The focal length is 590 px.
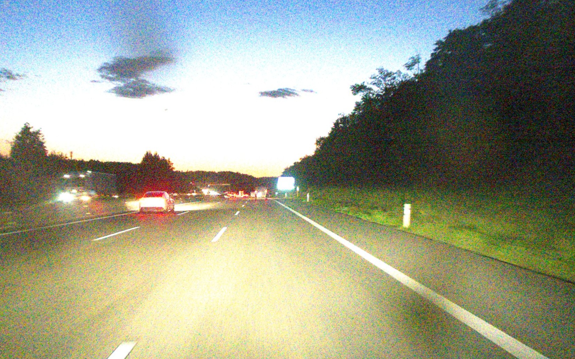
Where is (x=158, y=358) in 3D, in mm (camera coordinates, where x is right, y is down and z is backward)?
(-1178, 1553, -5335)

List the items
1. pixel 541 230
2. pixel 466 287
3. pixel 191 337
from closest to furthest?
pixel 191 337
pixel 466 287
pixel 541 230

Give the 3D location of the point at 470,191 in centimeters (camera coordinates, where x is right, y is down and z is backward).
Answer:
(950, 59, -3109)

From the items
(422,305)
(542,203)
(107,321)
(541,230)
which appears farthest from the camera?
(542,203)

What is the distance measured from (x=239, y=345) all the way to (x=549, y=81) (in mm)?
39948

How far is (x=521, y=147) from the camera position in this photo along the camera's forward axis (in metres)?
30.1

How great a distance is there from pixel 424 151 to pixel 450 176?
13497 mm

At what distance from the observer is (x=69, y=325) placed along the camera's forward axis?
6.44 meters

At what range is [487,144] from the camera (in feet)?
110

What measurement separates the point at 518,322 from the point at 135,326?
4.51 metres

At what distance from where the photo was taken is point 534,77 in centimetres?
4896

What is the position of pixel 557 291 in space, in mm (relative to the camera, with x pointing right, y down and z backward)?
(4232, 1683, -9384)

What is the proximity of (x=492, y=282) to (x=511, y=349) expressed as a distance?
4.58m

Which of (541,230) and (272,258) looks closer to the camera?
(272,258)

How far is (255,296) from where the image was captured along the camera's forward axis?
28.1ft

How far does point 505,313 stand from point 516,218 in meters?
14.5

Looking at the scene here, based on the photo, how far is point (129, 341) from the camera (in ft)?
19.2

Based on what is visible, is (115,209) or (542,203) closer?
(542,203)

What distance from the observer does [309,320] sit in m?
6.99

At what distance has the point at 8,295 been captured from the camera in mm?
8195

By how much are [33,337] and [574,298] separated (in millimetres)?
7405

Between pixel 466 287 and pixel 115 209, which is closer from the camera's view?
pixel 466 287

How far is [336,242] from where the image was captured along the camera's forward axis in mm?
17721
